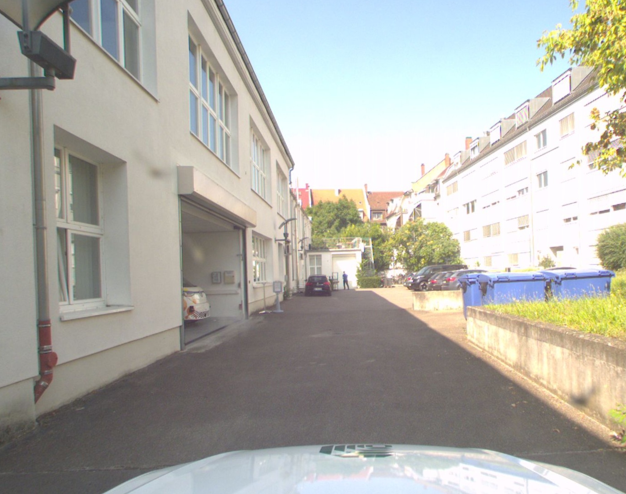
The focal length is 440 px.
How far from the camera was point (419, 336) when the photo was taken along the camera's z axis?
32.5ft

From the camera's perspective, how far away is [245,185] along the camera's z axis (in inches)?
633

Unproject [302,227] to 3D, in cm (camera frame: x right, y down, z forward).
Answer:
(-100, -188, 4488)

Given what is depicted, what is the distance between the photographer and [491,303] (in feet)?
26.0

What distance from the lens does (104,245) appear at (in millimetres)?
7303

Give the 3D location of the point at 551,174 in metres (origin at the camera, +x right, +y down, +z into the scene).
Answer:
(17.91, -5.33, 32.25)

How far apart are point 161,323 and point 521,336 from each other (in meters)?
6.10

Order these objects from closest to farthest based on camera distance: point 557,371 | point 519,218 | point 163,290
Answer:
point 557,371 < point 163,290 < point 519,218

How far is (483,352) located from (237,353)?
4.81 m

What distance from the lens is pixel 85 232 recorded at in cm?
684

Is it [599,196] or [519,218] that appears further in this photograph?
[519,218]

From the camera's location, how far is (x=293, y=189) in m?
34.5

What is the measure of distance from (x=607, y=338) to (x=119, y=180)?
710cm

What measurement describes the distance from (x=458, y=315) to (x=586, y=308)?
306 inches

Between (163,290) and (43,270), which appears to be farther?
(163,290)

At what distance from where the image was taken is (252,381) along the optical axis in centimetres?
660

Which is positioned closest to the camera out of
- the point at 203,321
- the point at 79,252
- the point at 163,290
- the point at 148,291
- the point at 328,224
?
the point at 79,252

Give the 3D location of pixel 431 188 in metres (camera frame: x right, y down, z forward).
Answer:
(16.63, -8.05, 61.57)

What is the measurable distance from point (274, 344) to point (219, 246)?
653cm

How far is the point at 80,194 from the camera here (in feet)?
23.8

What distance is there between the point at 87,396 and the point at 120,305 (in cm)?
170

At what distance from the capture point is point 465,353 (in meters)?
7.59

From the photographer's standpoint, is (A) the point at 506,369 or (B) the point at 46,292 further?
(A) the point at 506,369
